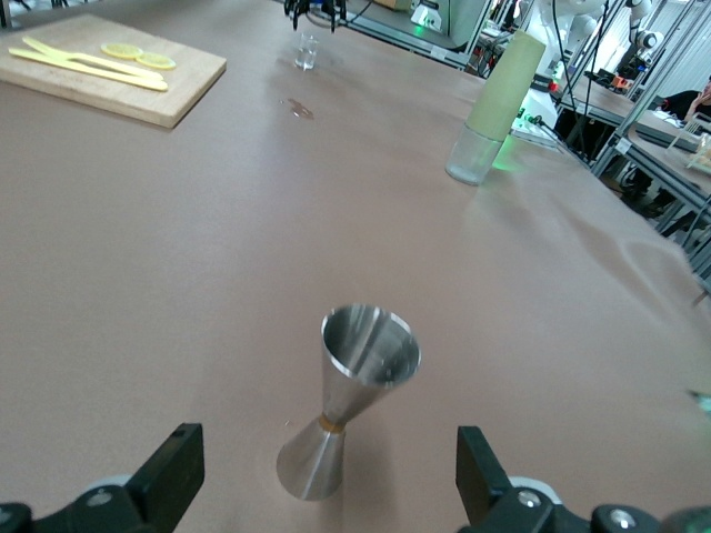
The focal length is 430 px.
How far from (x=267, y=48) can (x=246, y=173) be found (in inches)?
26.24

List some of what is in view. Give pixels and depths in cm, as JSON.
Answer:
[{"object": "jigger", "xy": [349, 396], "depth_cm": 19.3}]

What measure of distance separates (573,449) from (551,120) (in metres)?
1.051

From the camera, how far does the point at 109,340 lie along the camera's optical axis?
0.931ft

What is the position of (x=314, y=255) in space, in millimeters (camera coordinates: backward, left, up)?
(-432, 44, 15)

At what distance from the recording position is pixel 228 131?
1.946 feet

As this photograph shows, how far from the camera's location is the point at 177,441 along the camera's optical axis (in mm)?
134

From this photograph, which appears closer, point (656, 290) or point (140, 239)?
point (140, 239)

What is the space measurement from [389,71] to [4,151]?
1.086m

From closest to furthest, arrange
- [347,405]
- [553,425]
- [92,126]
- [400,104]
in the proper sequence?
[347,405]
[553,425]
[92,126]
[400,104]

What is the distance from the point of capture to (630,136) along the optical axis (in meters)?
1.897

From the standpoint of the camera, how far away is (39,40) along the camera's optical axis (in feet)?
1.897

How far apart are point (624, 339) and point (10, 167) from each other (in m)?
0.660

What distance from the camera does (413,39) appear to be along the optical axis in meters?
2.220

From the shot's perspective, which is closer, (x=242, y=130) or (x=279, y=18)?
(x=242, y=130)

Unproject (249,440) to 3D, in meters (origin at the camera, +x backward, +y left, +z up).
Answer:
(-0.262, 0.067, -0.103)

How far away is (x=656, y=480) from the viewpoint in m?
0.341

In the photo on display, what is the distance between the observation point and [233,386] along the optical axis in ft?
0.941
